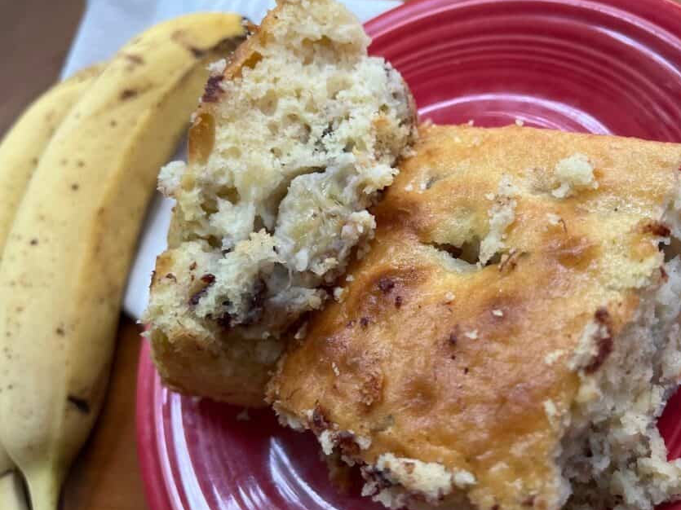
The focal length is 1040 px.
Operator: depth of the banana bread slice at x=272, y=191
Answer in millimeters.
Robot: 211 mm.
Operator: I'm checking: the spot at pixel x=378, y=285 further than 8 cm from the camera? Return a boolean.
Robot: True
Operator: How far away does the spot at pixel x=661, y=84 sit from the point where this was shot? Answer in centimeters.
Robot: 23.6 cm.
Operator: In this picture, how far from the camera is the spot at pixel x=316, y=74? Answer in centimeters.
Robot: 22.2 cm.
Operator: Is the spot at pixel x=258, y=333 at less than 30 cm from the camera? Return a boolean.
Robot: True
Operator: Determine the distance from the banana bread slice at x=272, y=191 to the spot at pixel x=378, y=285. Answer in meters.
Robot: 0.030 m.
